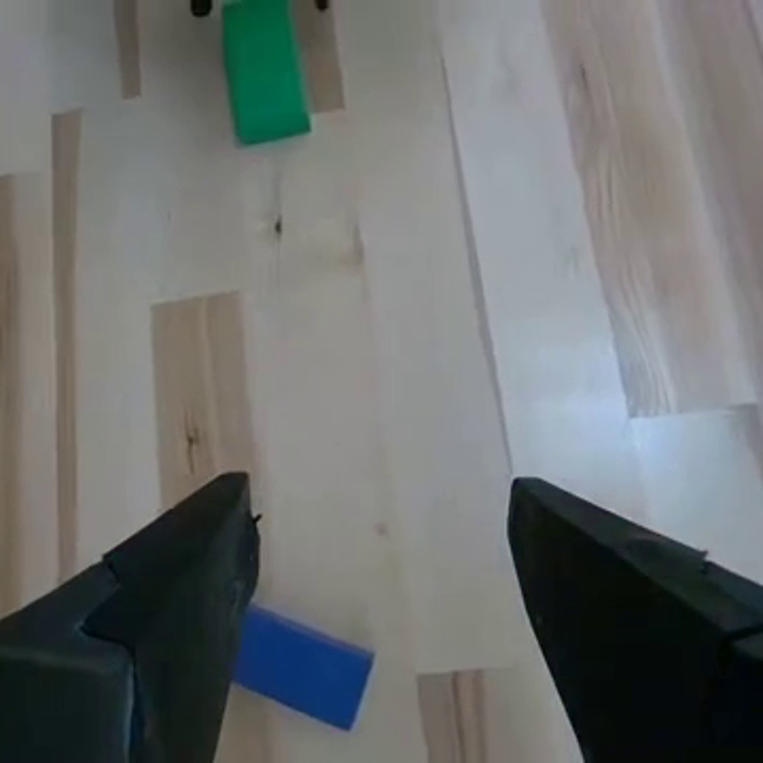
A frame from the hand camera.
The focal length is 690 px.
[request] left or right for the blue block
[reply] I'd say left.
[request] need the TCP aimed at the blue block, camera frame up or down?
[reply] The gripper should go down.
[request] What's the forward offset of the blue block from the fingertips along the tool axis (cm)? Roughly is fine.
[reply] Around 9 centimeters to go.
